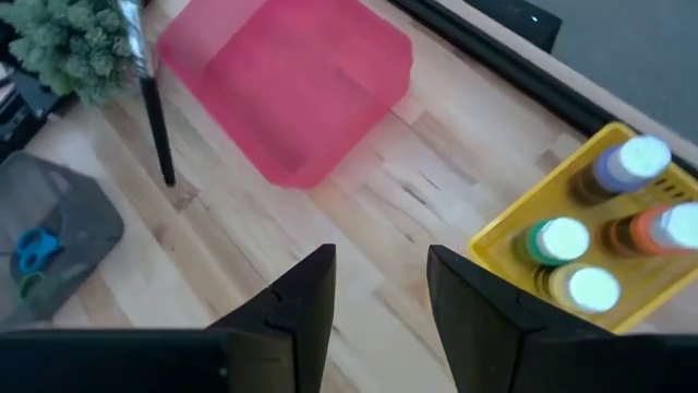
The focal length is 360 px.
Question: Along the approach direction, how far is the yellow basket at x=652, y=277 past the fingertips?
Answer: 13.9 cm

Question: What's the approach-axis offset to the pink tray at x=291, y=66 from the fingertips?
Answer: 36.8 cm

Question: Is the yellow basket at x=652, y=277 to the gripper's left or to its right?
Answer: right

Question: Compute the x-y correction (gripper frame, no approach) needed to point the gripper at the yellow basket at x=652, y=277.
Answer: 22.3 cm right / 9.7 cm down

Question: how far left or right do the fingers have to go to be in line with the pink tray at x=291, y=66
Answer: 8.3 cm left

